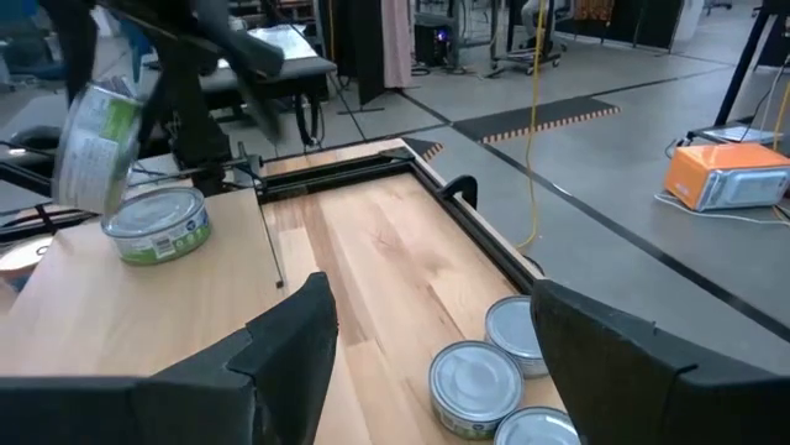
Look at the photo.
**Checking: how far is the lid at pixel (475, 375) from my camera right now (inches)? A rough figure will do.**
About 15 in

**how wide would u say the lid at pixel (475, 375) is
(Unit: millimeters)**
About 84 mm

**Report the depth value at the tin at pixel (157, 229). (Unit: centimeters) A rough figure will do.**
About 33 cm

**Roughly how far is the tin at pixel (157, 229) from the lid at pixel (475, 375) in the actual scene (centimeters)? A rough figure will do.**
About 31 cm

